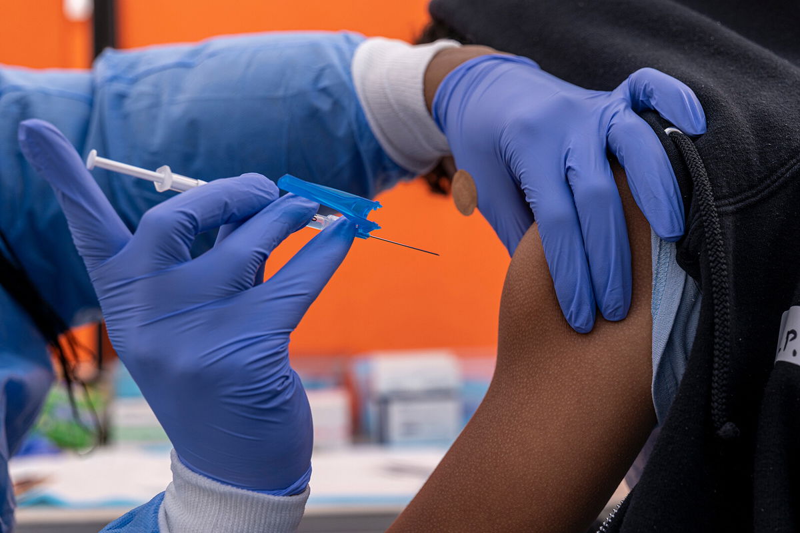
Q: How far is the syringe from where the picture was taken? Use mm.
A: 383 millimeters
Q: How far is pixel (x=717, y=320) from where the picture was taken? Use mm.
A: 338 millimeters
Q: How far is pixel (x=213, y=394) from where the picture was taken? Use mm.
A: 347 millimeters
Q: How far is pixel (x=624, y=139) from where the picture was taken? Use mm.
A: 388 millimeters
